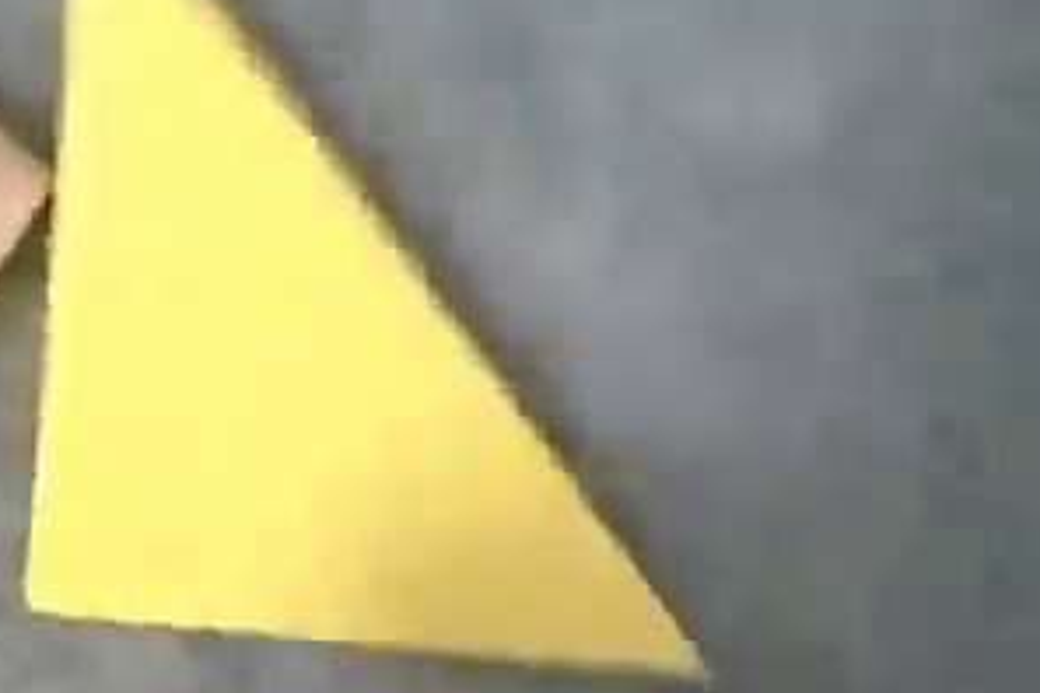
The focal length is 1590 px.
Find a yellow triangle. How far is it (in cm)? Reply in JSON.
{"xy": [285, 449], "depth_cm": 15.3}
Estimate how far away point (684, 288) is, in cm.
16.3
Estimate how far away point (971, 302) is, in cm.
16.7
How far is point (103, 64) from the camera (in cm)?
14.2
